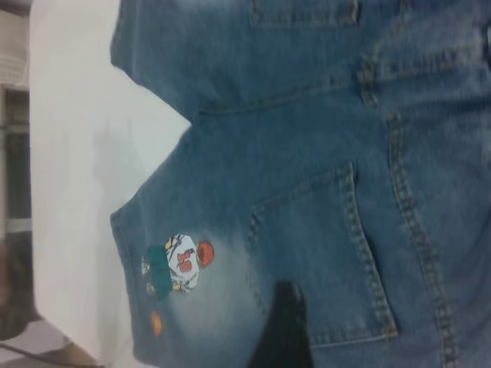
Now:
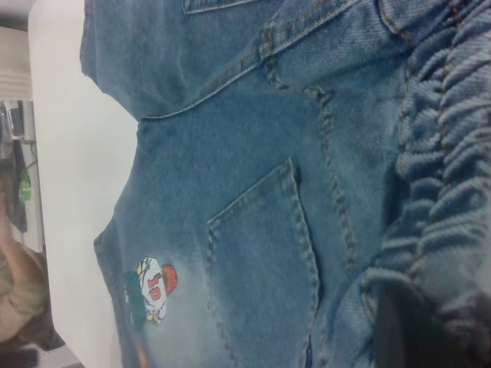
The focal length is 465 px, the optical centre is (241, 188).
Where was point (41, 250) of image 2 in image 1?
[2, 239]
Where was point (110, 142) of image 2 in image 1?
[132, 132]
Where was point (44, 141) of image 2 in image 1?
[42, 127]
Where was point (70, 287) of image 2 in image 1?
[63, 272]
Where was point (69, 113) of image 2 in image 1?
[80, 102]
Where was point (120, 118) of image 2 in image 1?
[147, 110]
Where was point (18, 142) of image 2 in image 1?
out of view
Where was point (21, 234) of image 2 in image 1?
out of view
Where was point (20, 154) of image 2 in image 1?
out of view
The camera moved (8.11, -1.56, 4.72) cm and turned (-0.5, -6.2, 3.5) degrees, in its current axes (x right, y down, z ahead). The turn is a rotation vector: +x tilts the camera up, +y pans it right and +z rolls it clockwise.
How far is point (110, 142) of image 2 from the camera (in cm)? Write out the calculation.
In image 1: (132, 132)
Lens distortion: small
Corrected for the turn = (132, 132) rotated by (0.5, 6.2, -3.5) degrees = (181, 134)
Parallax in x = 181 - 110 = 71 px
Pixels from centre = 181 - 241 = -60 px
Depth = (focal length × move right - pixels from centre × move ahead) / parallax = (465 × 8.11 - (-60) × 4.72) / 71 = (3771.15 - (-283.2)) / 71 = 4054.35 / 71 = 57.1 cm
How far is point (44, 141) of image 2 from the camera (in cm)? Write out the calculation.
In image 1: (42, 127)
Lens distortion: small
Corrected for the turn = (42, 127) rotated by (0.5, 6.2, -3.5) degrees = (96, 136)
Parallax in x = 96 - 44 = 52 px
Pixels from centre = 96 - 241 = -145 px
Depth = (focal length × move right - pixels from centre × move ahead) / parallax = (465 × 8.11 - (-145) × 4.72) / 52 = (3771.15 - (-684.4)) / 52 = 4455.55 / 52 = 85.7 cm
